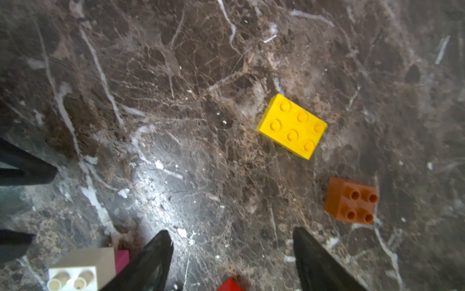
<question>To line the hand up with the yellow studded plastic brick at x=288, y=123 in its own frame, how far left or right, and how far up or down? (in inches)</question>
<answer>Right by 1.7 in / up by 1.7 in</answer>
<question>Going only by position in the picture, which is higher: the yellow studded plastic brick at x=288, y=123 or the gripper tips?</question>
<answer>The yellow studded plastic brick at x=288, y=123</answer>
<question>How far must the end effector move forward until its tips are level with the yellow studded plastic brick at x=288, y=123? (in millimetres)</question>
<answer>63 mm</answer>
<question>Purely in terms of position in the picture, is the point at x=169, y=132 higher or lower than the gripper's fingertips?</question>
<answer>Higher</answer>
